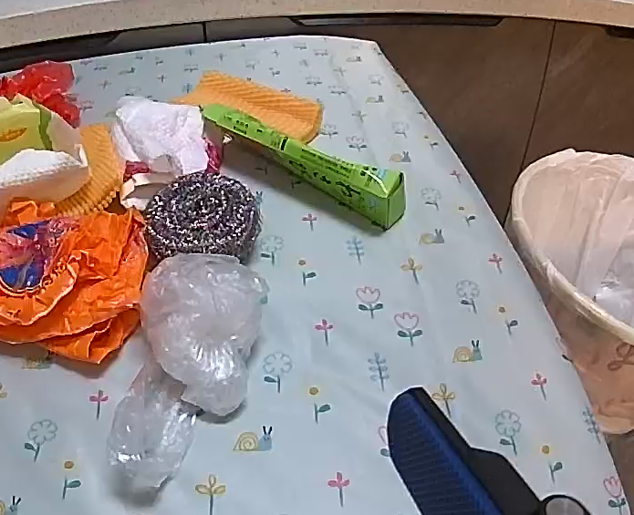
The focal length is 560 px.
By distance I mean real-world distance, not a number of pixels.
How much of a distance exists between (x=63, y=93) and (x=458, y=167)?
1.204ft

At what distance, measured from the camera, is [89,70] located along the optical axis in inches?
22.67

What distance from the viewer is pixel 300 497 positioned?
25.7 centimetres

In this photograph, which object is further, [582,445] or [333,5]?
[333,5]

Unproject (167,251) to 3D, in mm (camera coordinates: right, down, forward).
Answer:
(-90, -4, 331)

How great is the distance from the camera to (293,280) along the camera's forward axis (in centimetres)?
35.9

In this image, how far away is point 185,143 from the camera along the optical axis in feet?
1.335

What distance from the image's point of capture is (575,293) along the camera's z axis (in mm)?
384

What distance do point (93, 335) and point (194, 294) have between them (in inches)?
2.49

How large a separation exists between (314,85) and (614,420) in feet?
1.406

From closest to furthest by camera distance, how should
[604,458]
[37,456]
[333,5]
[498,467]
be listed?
[498,467]
[37,456]
[604,458]
[333,5]

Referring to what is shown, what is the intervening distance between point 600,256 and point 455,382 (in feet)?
1.210

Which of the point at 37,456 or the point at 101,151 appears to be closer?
the point at 37,456

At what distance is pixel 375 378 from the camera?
30.9cm

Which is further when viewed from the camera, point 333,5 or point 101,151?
point 333,5

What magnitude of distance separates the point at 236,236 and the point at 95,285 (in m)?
0.090

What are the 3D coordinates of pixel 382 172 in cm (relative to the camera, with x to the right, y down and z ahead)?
(4.5, -5.5, 37.0)

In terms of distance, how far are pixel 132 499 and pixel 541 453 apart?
215 mm

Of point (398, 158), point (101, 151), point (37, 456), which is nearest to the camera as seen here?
point (37, 456)

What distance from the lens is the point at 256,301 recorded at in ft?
0.987

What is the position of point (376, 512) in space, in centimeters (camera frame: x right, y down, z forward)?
(3.5, 12.2, 25.4)

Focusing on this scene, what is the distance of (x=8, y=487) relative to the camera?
23.9cm

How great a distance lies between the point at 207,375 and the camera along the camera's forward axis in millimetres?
271
